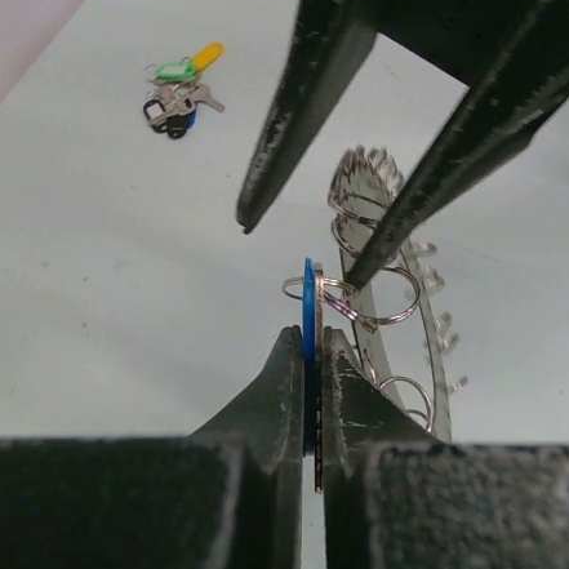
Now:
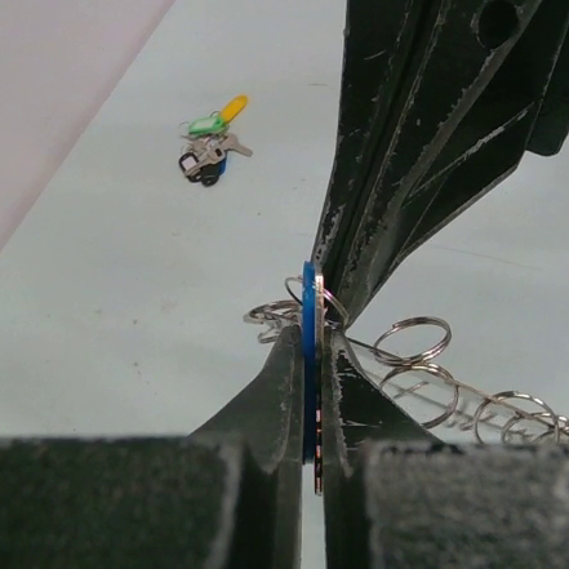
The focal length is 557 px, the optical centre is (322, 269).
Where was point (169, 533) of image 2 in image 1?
on the gripper
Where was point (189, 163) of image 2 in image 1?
[154, 111]
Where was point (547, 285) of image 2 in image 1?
[519, 283]
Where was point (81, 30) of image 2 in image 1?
out of view
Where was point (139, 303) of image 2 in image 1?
[91, 259]
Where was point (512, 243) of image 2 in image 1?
[489, 236]
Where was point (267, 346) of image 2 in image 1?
[228, 318]
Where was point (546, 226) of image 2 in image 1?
[524, 222]
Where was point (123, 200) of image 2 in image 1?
[78, 144]
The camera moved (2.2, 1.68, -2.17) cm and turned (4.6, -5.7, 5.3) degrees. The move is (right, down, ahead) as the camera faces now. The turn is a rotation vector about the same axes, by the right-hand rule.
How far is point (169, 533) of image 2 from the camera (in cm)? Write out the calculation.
In image 1: it moves with the camera, so can't triangulate
Estimated depth ≈ 3.1 cm
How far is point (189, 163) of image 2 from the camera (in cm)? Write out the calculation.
In image 1: (154, 111)
Lens distortion: small
Without the rotation = (154, 111) rotated by (-4.6, 5.7, -5.3) degrees = (204, 175)
Shift in x = 204 - 189 = 15 px
Pixels from centre = 204 - 322 = -118 px
Depth = (focal length * move right - pixels from centre * move ahead) / shift = (557 * 2.2 - (-118) * (-2.17)) / 15 = (1225.4 - 256.06) / 15 = 969.34 / 15 = 64.6 cm
